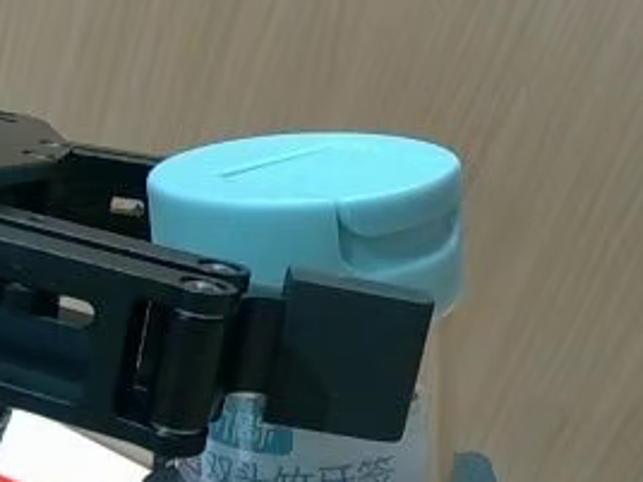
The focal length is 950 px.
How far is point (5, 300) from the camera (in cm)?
10.9
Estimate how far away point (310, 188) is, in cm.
12.1
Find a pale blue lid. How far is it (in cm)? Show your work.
Location: (339, 202)
Edge pixels: (150, 190), (460, 227)
Size in pixels = √((460 - 150)² + (227 - 190)²) = 312 px
Physical size ≈ 4.1 cm
Distance = focal length × physical size / size in pixels = 950 × 4.1 / 312 = 12.5 cm
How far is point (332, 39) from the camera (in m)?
0.544
